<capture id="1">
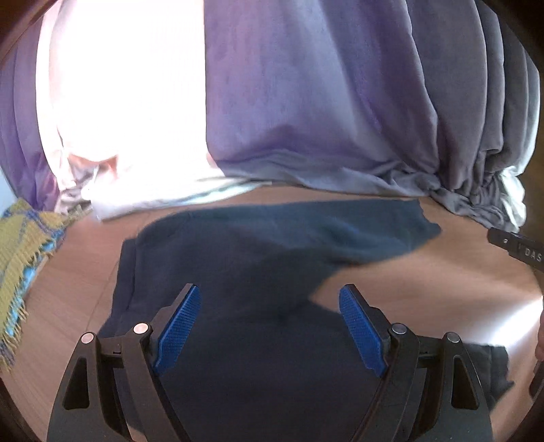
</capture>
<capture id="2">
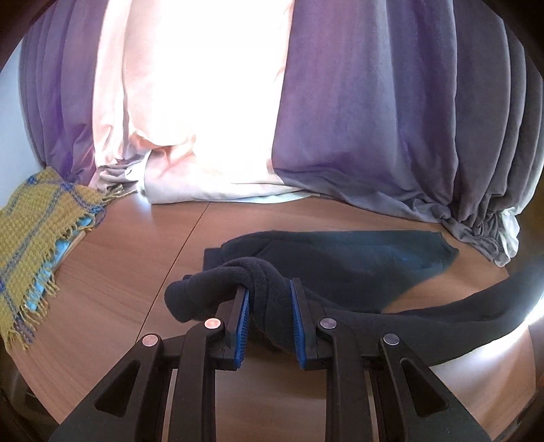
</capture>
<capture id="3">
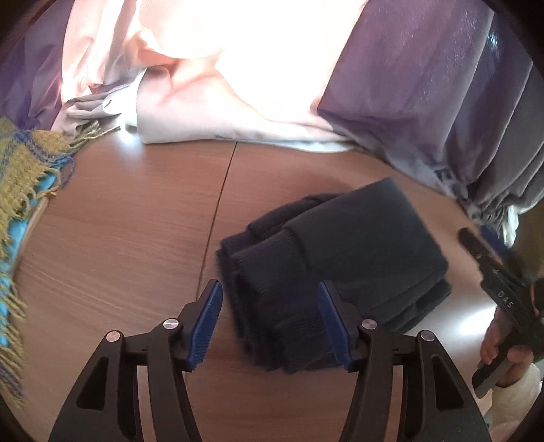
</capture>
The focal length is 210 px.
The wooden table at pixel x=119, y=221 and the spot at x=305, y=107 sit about 35 centimetres from each other.
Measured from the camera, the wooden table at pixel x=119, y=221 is 20 centimetres away.
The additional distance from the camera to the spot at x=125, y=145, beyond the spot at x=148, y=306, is 10 centimetres.
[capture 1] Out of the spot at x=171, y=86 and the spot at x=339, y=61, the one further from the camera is the spot at x=171, y=86.
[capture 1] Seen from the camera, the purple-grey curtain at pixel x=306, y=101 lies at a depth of 27 centimetres.
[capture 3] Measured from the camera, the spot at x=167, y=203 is 23 centimetres away.
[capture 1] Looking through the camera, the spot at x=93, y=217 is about 39 centimetres away.
